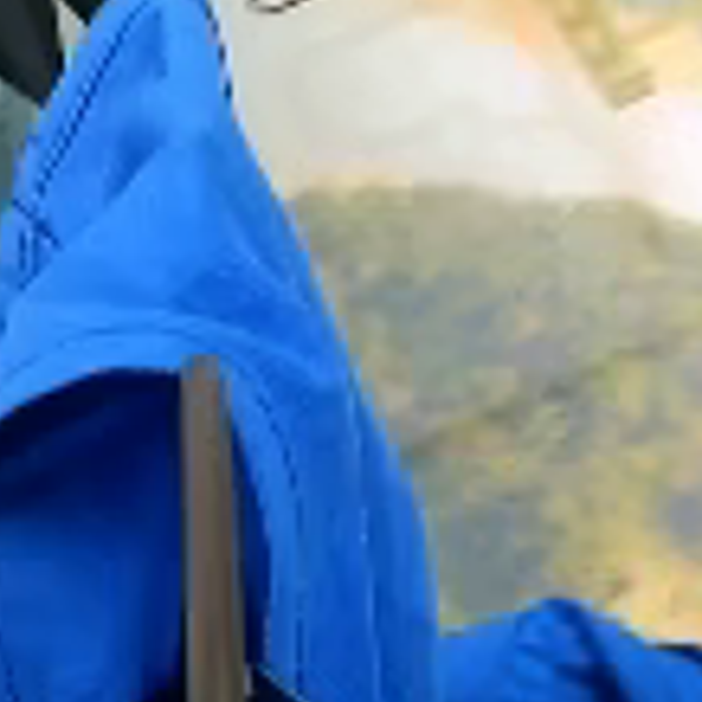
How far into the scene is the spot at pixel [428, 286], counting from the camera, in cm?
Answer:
About 67.5 centimetres.
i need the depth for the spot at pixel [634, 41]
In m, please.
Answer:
About 0.757 metres.
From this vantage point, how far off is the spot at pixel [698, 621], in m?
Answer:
About 0.496 metres.
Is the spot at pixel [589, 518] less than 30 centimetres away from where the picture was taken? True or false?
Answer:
False.
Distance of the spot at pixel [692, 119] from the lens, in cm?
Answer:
About 69.6 centimetres.
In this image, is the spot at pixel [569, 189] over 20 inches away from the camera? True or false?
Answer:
True.
